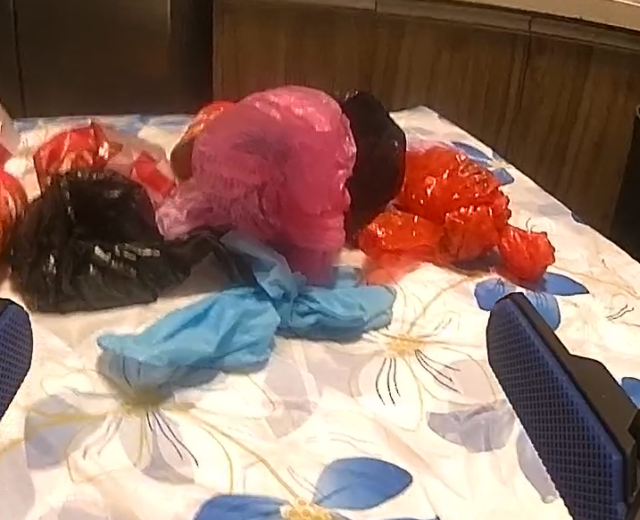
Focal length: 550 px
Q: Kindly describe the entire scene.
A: Crumpled pink, black, red and light blue plastic bags are gathered on a surface covered with a white cloth bearing a floral pattern. Dark blue textured gripper jaws appear at the left and right edges. Wood-grain panels and a dark surface are visible in the background.
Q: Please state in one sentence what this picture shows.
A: The picture shows several crumpled plastic bags of various colours lying on a table with a floral covering, with two gripper jaws visible at the edges.
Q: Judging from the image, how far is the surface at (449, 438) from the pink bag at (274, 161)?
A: 16.3 centimetres
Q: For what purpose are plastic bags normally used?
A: Carrying or holding items.
